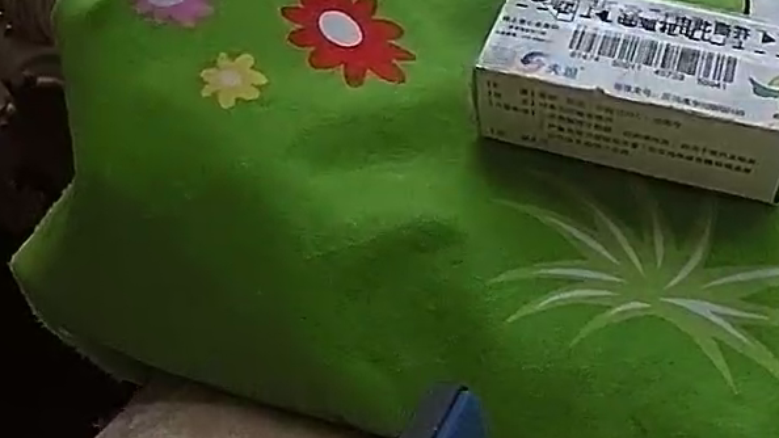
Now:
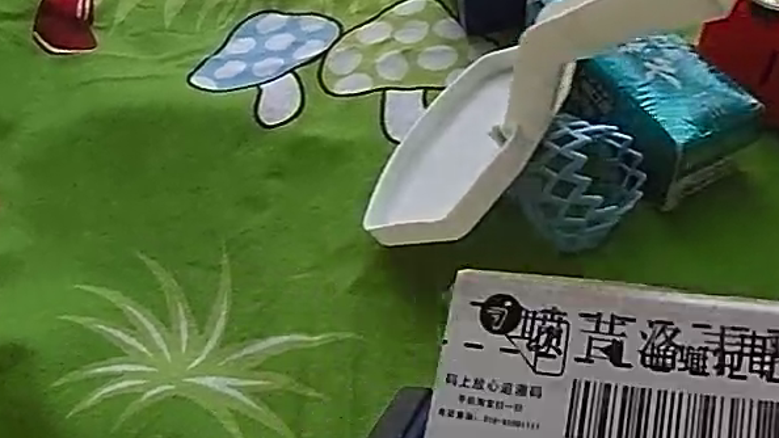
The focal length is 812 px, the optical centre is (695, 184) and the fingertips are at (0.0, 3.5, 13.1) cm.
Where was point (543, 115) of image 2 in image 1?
out of view
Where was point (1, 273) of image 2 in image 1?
[422, 137]
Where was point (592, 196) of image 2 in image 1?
out of view
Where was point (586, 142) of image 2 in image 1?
out of view
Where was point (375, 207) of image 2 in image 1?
out of view
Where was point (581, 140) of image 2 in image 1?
out of view
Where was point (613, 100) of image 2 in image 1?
out of view
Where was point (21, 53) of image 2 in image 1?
out of view
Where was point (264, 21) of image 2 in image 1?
out of view
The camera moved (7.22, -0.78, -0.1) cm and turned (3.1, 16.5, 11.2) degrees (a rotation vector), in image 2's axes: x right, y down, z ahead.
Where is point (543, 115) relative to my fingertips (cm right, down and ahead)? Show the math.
Same point in image 1: out of view, so can't triangulate
Depth by eye ~ 18.1 cm
Right of the camera = (x - centre x) * depth / focal length = (543 - 695) * 18.1 / 812 = -3.4 cm
Down from the camera = (y - centre y) * depth / focal length = (115 - 184) * 18.1 / 812 = -1.5 cm
From the fingertips = (right, down, depth) - fingertips = (-3.4, -1.5, 18.1) - (0.0, 3.5, 13.1) = (-3.4, -5.0, 5.0) cm
Is that point where the fingertips would close? no
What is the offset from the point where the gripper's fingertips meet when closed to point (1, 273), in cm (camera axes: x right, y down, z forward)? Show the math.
Same point in image 1: (422, 137)
Lens distortion: too large to triangulate
Depth by eye ~ 15.4 cm
Right of the camera ~ -18.2 cm
Down from the camera ~ 2.3 cm
From the fingertips = (right, down, depth) - fingertips = (-18.2, 2.3, 15.4) - (0.0, 3.5, 13.1) = (-18.2, -1.2, 2.3) cm
Is that point where the fingertips would close? no
